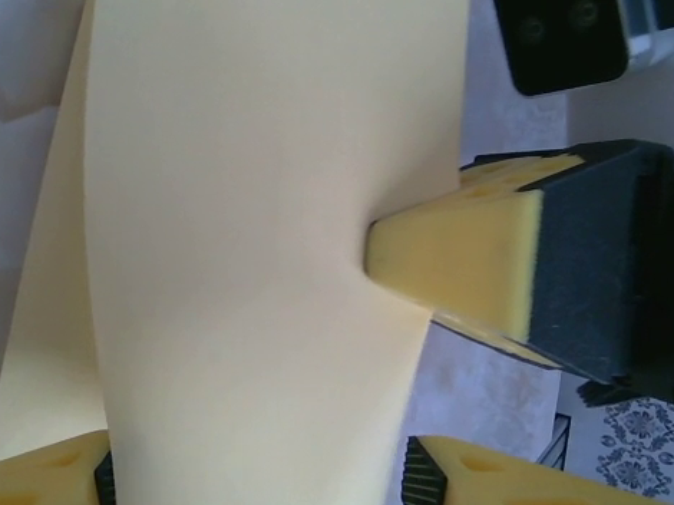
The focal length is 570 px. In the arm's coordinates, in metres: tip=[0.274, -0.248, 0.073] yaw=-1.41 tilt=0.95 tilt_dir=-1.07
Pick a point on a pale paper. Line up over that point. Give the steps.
Pale paper: at (278, 59)
Where the gripper would land: (67, 374)
Offset right in the image ≈ 0.040 m
Offset up in the image ≈ 0.072 m
Image right, in the arm's axes = (cos(yaw), sin(yaw)) = (cos(-1.41), sin(-1.41)) = (0.160, -0.987)
Image up, in the arm's axes = (-sin(yaw), cos(yaw)) = (0.987, 0.160)
Move = offset right · image right + offset up · image up = 0.040 · (0.160, -0.987) + 0.072 · (0.987, 0.160) = (0.077, -0.028) m
Goal = tip + move = (0.274, -0.248) + (0.077, -0.028) = (0.351, -0.276) m
Length of the move = √(0.077² + (-0.028)²) = 0.082 m
Already lined up (within 0.02 m)? 0.082 ≥ 0.02, so no
